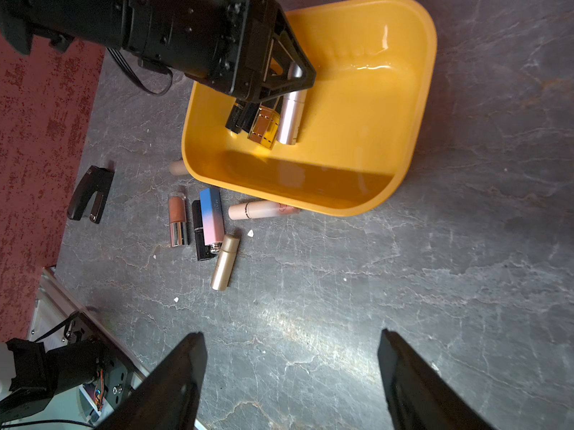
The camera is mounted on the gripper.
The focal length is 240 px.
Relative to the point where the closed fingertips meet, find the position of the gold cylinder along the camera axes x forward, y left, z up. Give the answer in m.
(0.202, 0.078, -0.010)
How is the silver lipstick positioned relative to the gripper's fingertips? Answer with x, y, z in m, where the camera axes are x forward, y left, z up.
(0.169, -0.002, 0.151)
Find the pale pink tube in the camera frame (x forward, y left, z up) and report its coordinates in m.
(0.279, 0.030, 0.000)
